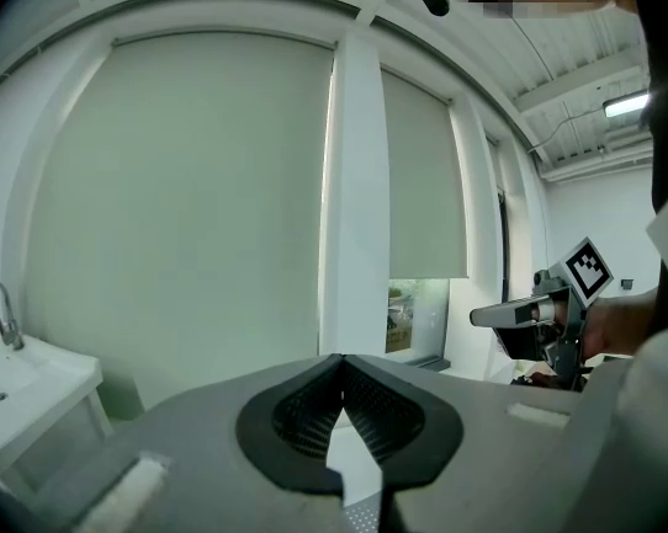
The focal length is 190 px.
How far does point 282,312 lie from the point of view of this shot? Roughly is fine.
68 cm
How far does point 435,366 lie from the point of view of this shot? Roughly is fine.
113 cm
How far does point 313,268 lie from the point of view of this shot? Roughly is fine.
73 cm
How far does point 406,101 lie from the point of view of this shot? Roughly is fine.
93 cm
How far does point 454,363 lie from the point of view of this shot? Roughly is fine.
112 cm
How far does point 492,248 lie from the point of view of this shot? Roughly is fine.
96 cm
